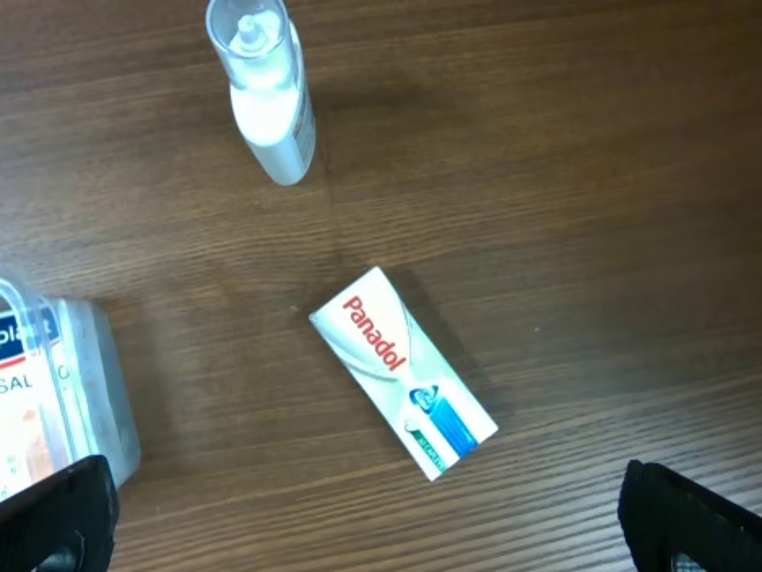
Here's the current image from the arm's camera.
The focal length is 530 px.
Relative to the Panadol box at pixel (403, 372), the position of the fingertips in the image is lower.
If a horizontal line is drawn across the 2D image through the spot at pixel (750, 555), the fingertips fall above it.
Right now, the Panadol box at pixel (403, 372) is 0.207 m from the gripper tips.
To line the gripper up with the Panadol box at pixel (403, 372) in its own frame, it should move 0.011 m right and 0.096 m down.
